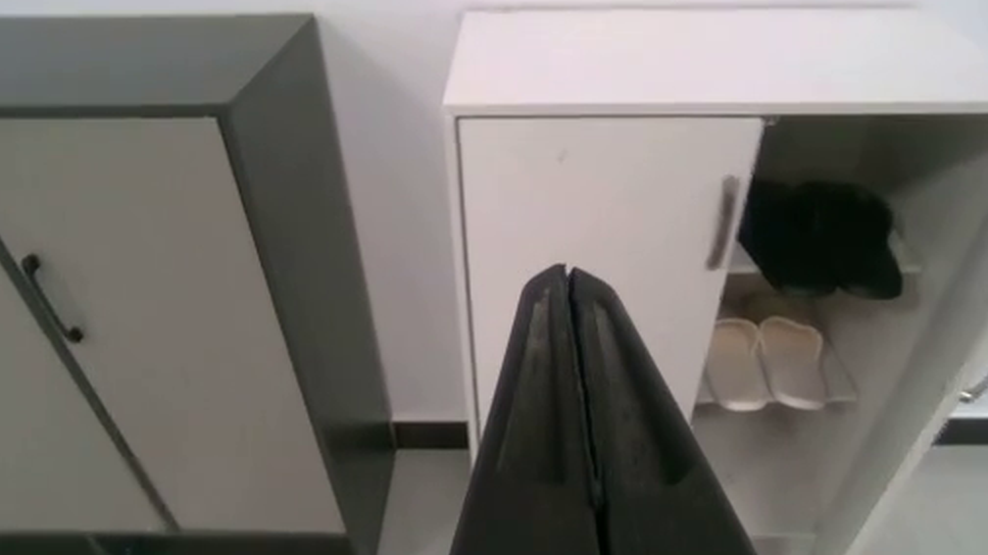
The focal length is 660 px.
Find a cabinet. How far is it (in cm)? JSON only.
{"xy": [714, 63], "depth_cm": 52.8}
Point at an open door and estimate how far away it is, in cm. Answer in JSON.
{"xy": [961, 365], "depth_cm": 58.0}
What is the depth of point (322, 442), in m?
0.71
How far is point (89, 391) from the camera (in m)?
0.67
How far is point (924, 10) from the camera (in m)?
0.67
